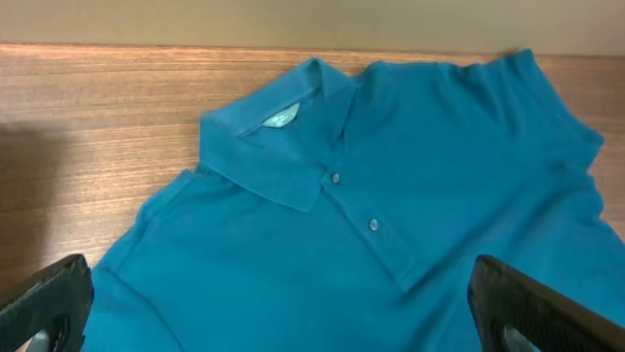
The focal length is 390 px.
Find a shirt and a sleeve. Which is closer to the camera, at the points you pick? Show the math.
Shirt: pixel (385, 172), depth ≈ 42.6 cm
Sleeve: pixel (501, 97), depth ≈ 50.7 cm
Comparison: 42.6 < 50.7
Closer to the camera: shirt
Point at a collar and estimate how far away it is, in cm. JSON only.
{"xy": [281, 175], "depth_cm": 39.6}
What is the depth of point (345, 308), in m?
0.356
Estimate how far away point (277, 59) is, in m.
0.465
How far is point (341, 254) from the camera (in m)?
0.377
